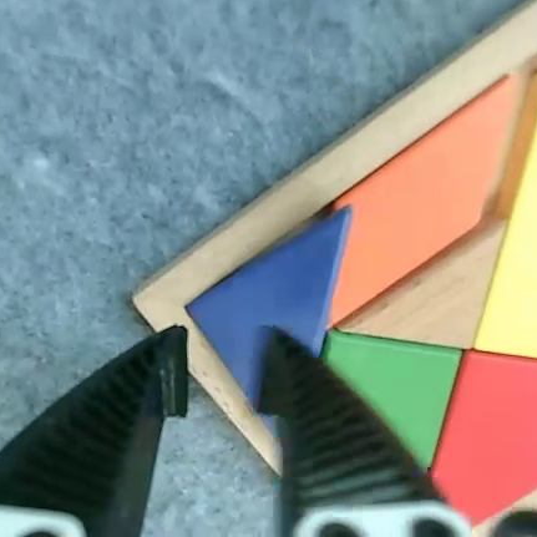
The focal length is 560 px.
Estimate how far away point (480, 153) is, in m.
0.133
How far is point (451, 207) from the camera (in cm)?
13.6
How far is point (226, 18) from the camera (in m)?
0.130
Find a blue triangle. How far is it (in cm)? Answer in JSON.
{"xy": [283, 288], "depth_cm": 13.8}
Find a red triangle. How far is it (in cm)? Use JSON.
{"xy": [527, 418], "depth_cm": 15.0}
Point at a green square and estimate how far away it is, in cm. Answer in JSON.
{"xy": [403, 378], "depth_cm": 14.6}
